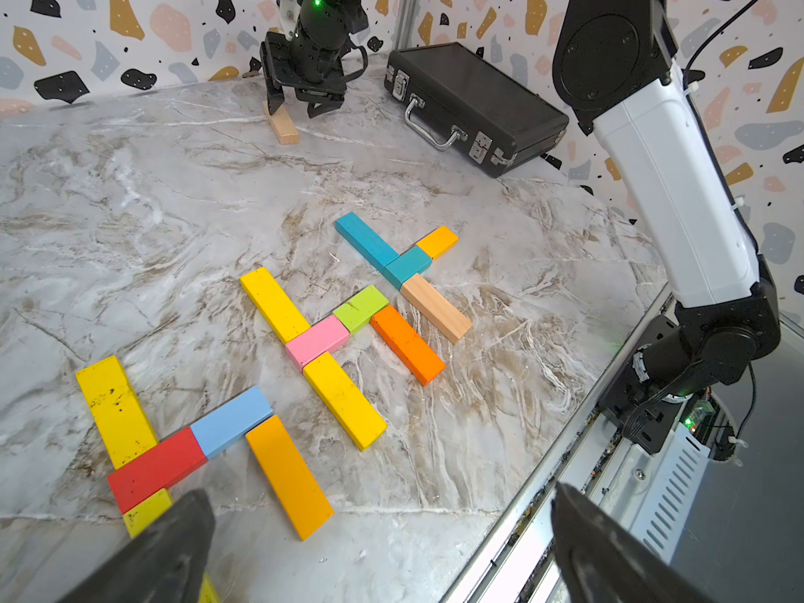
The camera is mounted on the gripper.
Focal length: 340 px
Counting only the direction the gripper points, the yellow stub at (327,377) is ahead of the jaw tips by 199 mm.
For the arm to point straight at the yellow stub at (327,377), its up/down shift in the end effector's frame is 111 mm down.
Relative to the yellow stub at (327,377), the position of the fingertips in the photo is lower.
